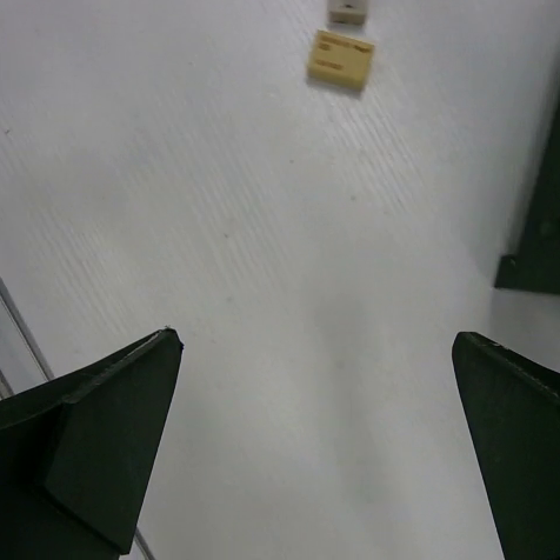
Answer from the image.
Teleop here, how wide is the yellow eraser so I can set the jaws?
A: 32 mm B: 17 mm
A
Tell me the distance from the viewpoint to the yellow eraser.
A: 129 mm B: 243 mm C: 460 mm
B
